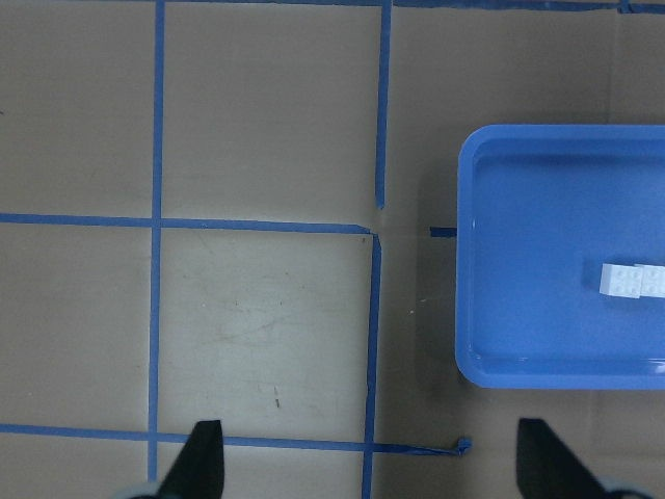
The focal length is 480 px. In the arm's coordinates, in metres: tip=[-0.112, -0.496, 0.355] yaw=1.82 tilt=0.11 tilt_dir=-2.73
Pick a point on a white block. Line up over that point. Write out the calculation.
White block: pixel (619, 280)
Where the gripper would land: (355, 300)
Offset right in the image ≈ 0.271 m
Offset up in the image ≈ 0.019 m
Image right, in the arm's axes = (cos(yaw), sin(yaw)) = (cos(1.82), sin(1.82)) = (-0.247, 0.969)
Image up, in the arm's axes = (-sin(yaw), cos(yaw)) = (-0.969, -0.247)
Move = offset right × image right + offset up × image up = 0.271 × (-0.247, 0.969) + 0.019 × (-0.969, -0.247) = (-0.085, 0.258) m
Target = tip + move = (-0.112, -0.496) + (-0.085, 0.258) = (-0.197, -0.238) m
Length of the move = √((-0.085)² + 0.258²) = 0.272 m
Lined up before the move (within 0.02 m)? 0.272 ≥ 0.02, so no
